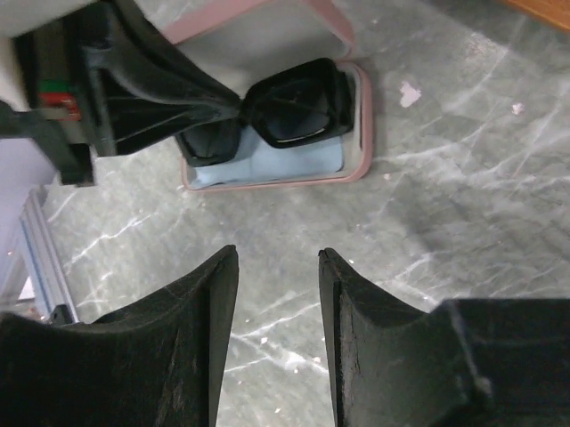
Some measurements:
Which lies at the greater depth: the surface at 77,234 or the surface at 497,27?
The surface at 77,234.

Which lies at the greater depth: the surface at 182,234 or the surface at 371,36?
The surface at 182,234.

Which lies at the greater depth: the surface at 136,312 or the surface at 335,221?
The surface at 335,221.

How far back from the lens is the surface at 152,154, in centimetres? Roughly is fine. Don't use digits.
Thirty-four centimetres.

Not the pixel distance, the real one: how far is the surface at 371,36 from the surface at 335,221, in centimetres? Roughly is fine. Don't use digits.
Eleven centimetres.

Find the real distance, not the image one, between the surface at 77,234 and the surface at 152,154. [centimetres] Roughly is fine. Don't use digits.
Nineteen centimetres.

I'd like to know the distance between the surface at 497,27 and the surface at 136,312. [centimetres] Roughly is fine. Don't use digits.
Twenty centimetres.

